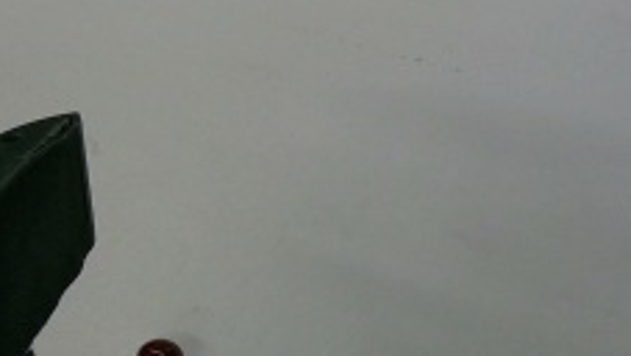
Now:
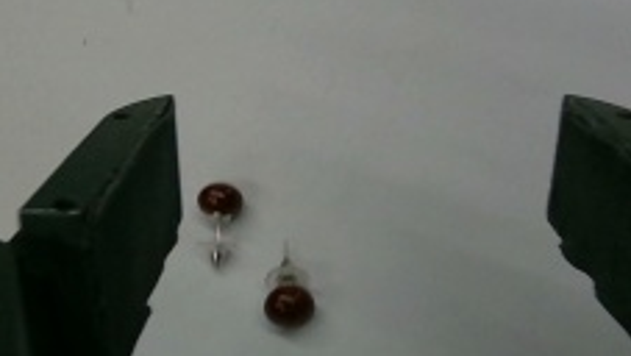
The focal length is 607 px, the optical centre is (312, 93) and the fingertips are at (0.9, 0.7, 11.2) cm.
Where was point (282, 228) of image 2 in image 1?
out of view
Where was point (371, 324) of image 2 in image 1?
out of view
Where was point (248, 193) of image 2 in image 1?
[190, 350]
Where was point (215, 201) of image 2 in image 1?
out of view
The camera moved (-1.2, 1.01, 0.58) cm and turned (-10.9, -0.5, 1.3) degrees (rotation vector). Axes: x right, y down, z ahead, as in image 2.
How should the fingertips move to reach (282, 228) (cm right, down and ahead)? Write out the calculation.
Same point in image 1: out of view, so can't triangulate
Depth by eye ~ 15.4 cm
Right of the camera = (x - centre x) * depth / focal length = (282 - 312) * 15.4 / 607 = -0.8 cm
Down from the camera = (y - centre y) * depth / focal length = (228 - 93) * 15.4 / 607 = 3.4 cm
Offset = (right, down, depth) - fingertips = (-0.8, 3.4, 15.4) - (0.9, 0.7, 11.2) = (-1.7, 2.7, 4.2) cm
Would the fingertips close on that exact spot? no
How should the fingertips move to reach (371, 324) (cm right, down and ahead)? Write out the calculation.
Same point in image 1: out of view, so can't triangulate
Depth by eye ~ 13.8 cm
Right of the camera = (x - centre x) * depth / focal length = (371 - 312) * 13.8 / 607 = 1.3 cm
Down from the camera = (y - centre y) * depth / focal length = (324 - 93) * 13.8 / 607 = 5.3 cm
Offset = (right, down, depth) - fingertips = (1.3, 5.3, 13.8) - (0.9, 0.7, 11.2) = (0.4, 4.6, 2.6) cm
Would the fingertips close on that exact spot? no
